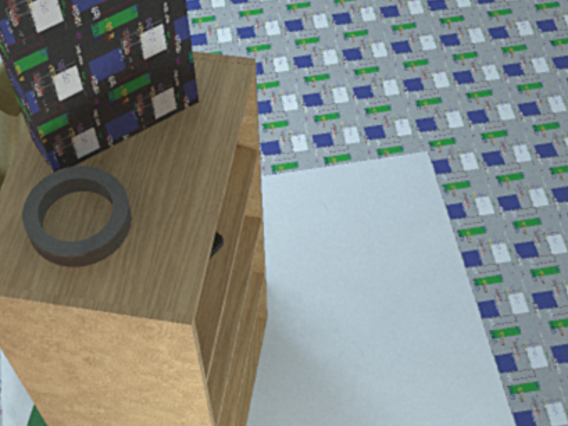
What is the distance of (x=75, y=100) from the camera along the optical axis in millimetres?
944

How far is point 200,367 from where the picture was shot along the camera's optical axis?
1.00m

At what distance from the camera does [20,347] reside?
103.7 cm

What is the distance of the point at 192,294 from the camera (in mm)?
932

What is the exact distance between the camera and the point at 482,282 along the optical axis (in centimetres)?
251.3

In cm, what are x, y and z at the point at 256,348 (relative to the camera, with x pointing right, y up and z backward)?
(-4.6, -22.8, -160.0)

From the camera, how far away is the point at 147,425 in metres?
1.18

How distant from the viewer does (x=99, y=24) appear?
0.89m

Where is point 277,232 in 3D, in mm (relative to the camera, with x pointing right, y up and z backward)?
(-13, -35, -1737)

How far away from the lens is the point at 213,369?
1.24m

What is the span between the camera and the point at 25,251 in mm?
960

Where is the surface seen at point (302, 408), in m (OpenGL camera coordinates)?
(0.029, -0.318, -1.554)
